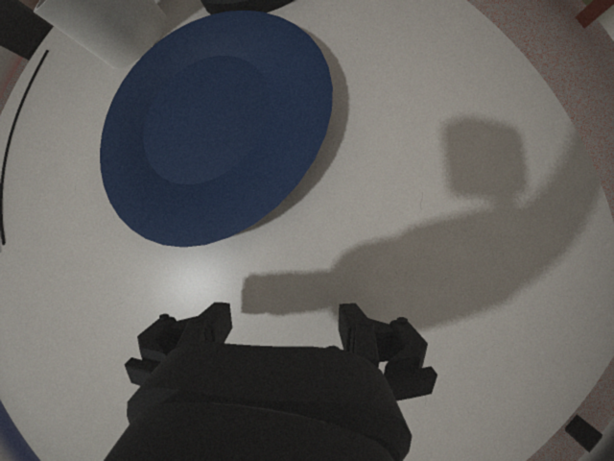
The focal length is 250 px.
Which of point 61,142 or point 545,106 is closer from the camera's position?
point 545,106

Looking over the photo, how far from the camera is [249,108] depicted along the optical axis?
12.6 cm

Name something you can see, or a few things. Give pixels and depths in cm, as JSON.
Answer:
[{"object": "plate", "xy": [215, 127], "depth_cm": 12.7}]

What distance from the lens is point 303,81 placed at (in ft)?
0.38

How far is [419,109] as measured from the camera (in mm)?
122

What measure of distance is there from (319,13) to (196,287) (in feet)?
0.65

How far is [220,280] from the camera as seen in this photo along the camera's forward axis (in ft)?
0.43

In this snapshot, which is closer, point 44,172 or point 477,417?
point 477,417

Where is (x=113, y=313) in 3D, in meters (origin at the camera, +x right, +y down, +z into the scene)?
(-0.145, 0.062, 0.139)

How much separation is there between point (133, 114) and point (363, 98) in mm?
150

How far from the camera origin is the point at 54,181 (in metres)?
0.15

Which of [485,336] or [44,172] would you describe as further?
[44,172]

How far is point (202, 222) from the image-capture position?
4.67 inches

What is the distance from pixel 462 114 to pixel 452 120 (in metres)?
0.01

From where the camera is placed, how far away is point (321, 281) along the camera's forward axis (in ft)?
0.42

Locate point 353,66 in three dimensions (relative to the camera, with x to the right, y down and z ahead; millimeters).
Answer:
(28, -98, 125)

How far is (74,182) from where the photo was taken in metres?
0.14

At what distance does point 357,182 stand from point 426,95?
0.238ft
